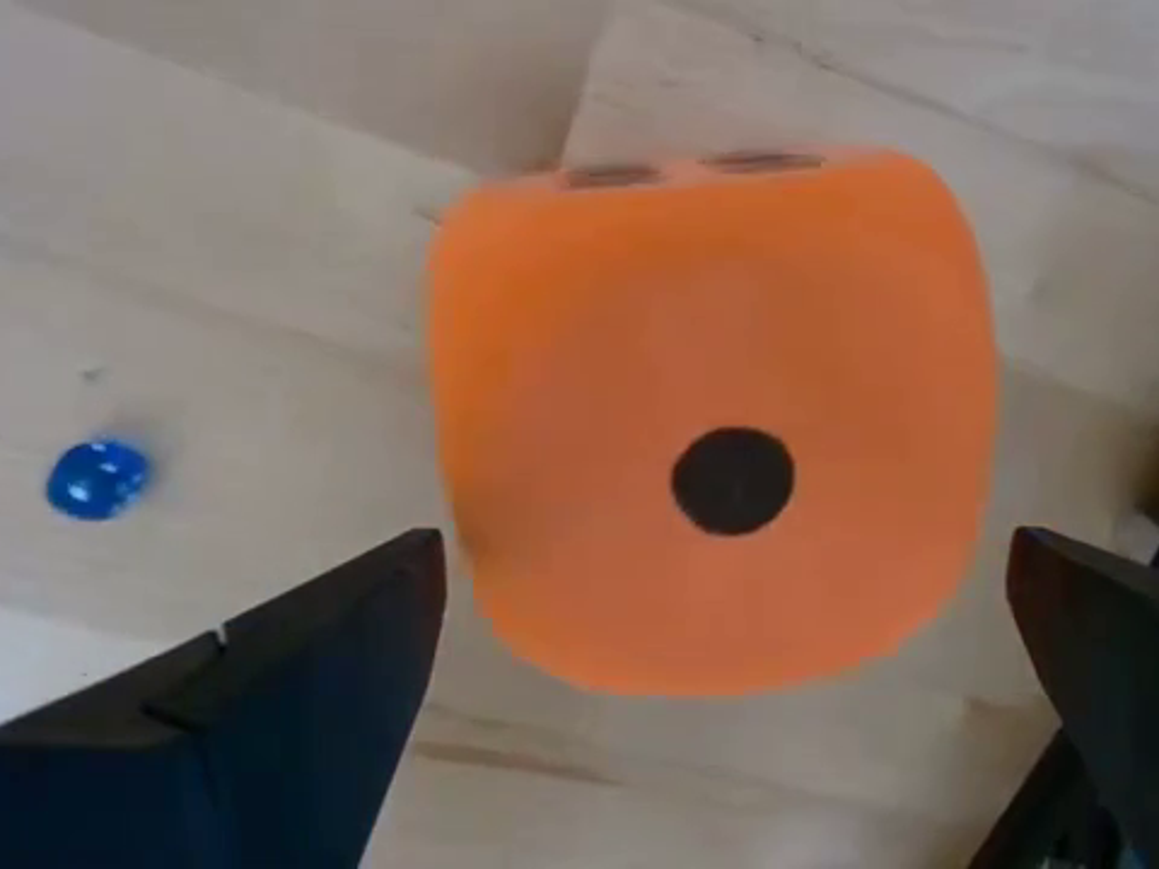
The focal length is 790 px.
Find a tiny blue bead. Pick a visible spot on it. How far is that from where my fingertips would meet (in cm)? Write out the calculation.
Where the fingertips would meet: at (737, 567), depth ≈ 10.9 cm
Tiny blue bead: at (97, 479), depth ≈ 17.7 cm
Forward = object depth - fingertip depth = 17.7 - 10.9 = 6.8 cm
Right of the fingertips ≈ -13.9 cm
Down from the fingertips ≈ -0.8 cm
Straight-line distance = √(forward² + right² + down²) = √(6.8² + (-13.9)² + (-0.8)²) = 15.5 cm
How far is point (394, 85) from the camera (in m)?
0.158
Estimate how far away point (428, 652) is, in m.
0.100
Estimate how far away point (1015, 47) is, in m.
0.163
